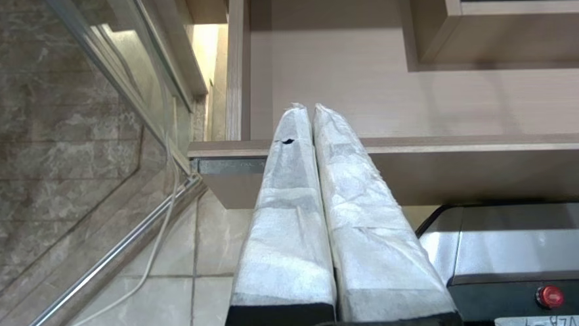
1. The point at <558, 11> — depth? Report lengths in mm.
It's roughly 484 millimeters from the lens.
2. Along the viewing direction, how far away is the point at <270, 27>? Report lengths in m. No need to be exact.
0.60 meters or so.
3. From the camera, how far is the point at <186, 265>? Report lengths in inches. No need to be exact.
It's about 29 inches away.
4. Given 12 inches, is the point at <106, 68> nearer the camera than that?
no
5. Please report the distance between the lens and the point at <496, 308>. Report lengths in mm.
I'd estimate 511 millimeters.
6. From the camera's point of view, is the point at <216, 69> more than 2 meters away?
no
